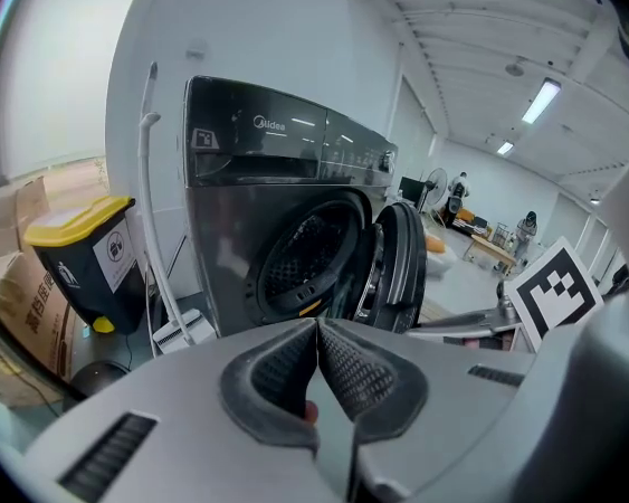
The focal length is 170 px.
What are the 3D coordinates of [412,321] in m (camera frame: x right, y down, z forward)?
(0.122, 0.089, 0.189)

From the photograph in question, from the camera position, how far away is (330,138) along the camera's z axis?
27.2 cm

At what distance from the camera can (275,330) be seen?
3.68 inches

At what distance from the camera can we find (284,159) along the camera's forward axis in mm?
238

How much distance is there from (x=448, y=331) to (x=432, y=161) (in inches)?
237.97

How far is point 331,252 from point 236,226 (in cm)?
48.9

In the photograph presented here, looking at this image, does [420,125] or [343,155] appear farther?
[420,125]

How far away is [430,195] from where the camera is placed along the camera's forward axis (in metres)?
3.24

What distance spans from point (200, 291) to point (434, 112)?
5098mm

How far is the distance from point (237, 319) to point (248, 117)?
1.316 feet

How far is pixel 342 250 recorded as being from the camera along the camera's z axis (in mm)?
693

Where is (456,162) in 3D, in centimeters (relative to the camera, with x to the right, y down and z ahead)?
(438.9, -263.5, 387.0)

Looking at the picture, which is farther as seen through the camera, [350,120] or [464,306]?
[464,306]

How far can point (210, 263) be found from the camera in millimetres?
255

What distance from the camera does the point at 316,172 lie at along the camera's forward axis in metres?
0.29

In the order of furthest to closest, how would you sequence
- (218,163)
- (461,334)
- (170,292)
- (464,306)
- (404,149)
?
1. (404,149)
2. (464,306)
3. (170,292)
4. (218,163)
5. (461,334)

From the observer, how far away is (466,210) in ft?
13.58

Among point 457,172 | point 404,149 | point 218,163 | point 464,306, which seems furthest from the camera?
point 457,172

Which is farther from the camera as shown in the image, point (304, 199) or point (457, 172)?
point (457, 172)

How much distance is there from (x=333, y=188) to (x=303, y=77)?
109.4 centimetres

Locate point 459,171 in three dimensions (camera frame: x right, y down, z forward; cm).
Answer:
(446.5, -234.5, 388.5)

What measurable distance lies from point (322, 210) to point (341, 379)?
322mm

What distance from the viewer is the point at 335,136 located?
0.28 m
